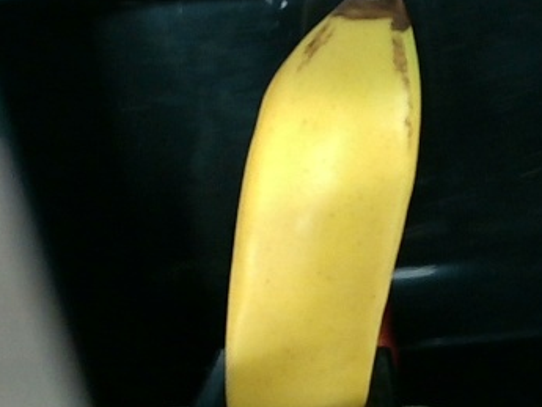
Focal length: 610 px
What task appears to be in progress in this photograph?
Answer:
A gripper appears to be picking up or holding a piece of fruit.
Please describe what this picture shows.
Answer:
The picture shows a close-up of a yellow banana with brown marks near its tip, set against a dark, slightly shiny background with a pale grey area at the lower left.
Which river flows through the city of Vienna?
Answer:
The Danube flows through Vienna.
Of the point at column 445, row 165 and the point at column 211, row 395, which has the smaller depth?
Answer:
The point at column 211, row 395.
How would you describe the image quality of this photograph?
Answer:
The image is somewhat soft and grainy, with a bright subject against a very dark background.
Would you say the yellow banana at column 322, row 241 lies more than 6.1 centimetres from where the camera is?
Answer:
Yes.
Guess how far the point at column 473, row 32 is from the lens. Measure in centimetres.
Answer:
28.2 centimetres.
